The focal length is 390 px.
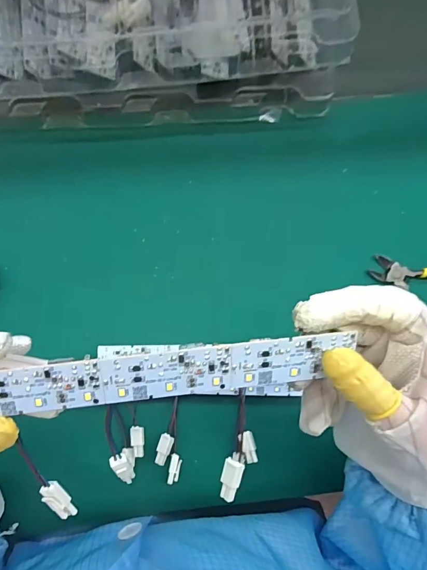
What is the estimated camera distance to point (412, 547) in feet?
0.785

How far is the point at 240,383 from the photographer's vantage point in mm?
197

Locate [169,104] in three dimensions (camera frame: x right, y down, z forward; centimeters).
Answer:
(-4.4, -14.4, 38.6)

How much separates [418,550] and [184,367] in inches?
7.84

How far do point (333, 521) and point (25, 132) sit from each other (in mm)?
436

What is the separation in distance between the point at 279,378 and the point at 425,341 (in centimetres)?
6.9

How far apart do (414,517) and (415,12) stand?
975 mm

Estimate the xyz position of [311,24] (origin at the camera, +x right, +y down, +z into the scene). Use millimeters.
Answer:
(77, -211, 424)

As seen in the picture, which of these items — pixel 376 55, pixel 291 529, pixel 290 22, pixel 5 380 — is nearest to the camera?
pixel 5 380

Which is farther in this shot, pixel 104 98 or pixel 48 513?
pixel 104 98

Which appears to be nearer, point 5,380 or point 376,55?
point 5,380

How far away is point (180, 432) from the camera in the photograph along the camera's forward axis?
332mm

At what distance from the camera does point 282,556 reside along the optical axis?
25.8 cm

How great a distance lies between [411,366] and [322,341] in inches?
1.85

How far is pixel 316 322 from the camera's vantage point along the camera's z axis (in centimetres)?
20.2

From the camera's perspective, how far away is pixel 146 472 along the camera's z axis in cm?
31.5

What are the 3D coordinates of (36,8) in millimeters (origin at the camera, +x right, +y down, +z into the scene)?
(-153, -217, 373)

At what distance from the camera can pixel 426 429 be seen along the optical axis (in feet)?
0.637

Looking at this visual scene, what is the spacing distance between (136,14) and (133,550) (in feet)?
1.339

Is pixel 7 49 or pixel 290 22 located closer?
pixel 7 49

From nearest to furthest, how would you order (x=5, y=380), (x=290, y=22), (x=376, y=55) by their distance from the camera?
1. (x=5, y=380)
2. (x=290, y=22)
3. (x=376, y=55)

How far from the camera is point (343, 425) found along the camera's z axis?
24.9 centimetres

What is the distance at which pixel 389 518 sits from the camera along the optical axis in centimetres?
23.3
